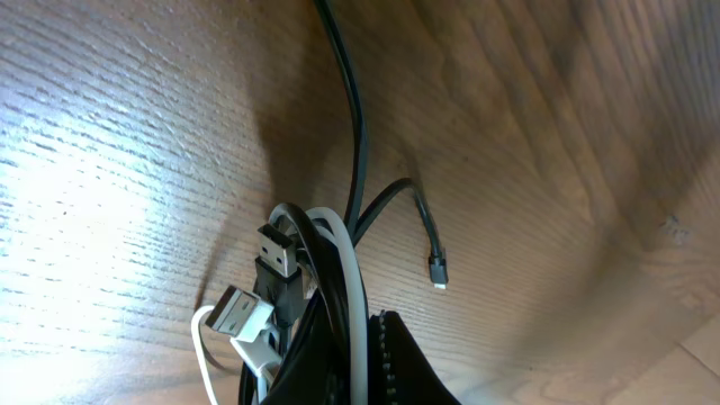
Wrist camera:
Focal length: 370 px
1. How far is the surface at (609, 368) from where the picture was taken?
58.4 cm
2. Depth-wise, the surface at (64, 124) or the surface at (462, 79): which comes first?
the surface at (64, 124)
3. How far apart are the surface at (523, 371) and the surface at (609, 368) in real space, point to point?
28.0 cm
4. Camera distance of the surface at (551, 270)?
29.7 cm
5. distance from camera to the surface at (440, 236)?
21.3 cm
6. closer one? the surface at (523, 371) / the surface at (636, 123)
the surface at (636, 123)
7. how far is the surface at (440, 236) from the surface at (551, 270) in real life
14.3 cm
